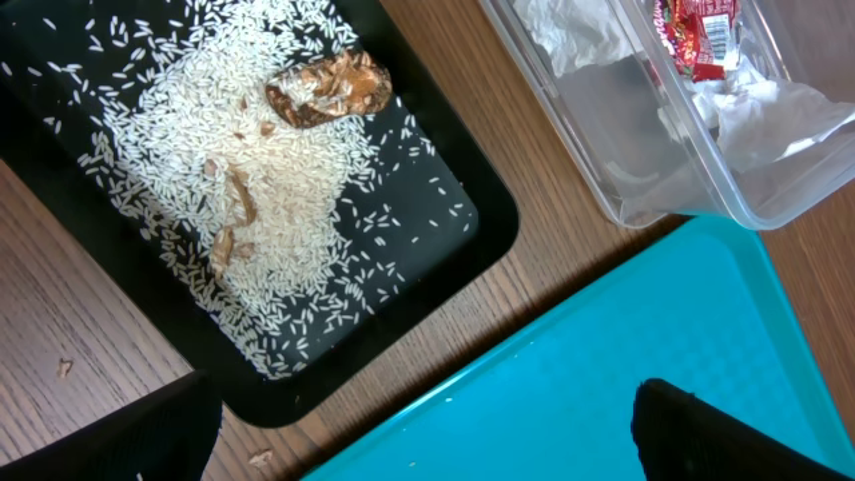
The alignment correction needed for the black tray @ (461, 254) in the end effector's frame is 0.8 in to the right and 2.2 in down.
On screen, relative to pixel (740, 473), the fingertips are higher.
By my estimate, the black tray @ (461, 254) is 10.8 in from the camera.
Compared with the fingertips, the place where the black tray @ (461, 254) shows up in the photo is higher.
